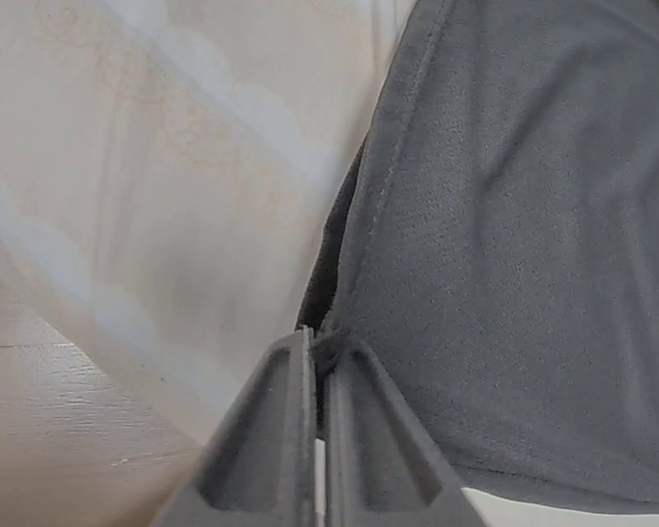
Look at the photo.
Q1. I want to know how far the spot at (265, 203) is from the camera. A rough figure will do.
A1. 13 centimetres.

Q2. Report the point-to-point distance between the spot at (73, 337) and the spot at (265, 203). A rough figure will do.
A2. 8 centimetres.

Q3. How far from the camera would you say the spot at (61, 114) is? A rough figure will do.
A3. 11 centimetres.

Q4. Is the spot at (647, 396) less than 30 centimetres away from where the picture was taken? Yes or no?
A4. Yes.

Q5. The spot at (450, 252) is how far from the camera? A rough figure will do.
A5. 15 centimetres.

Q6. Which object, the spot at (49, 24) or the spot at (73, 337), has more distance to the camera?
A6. The spot at (73, 337).

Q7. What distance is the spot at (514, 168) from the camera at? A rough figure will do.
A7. 17 centimetres.

